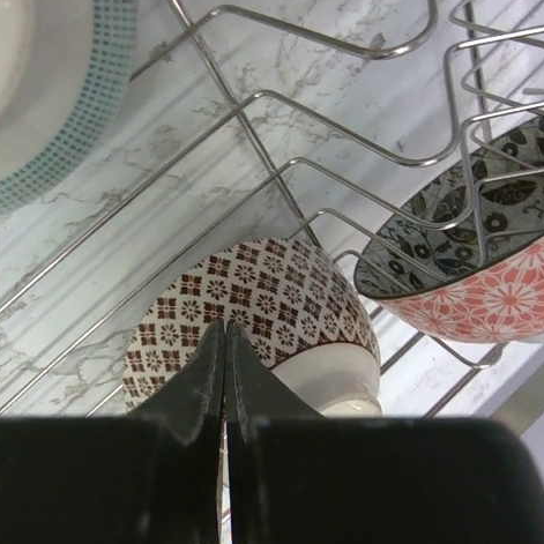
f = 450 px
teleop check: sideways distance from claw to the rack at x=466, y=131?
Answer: right: 5.4 in
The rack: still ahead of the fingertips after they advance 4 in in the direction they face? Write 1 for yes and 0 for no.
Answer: 1
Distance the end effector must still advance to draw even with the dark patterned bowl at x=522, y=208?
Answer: about 2.8 in
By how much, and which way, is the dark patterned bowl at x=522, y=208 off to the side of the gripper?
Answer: right: 5.3 in
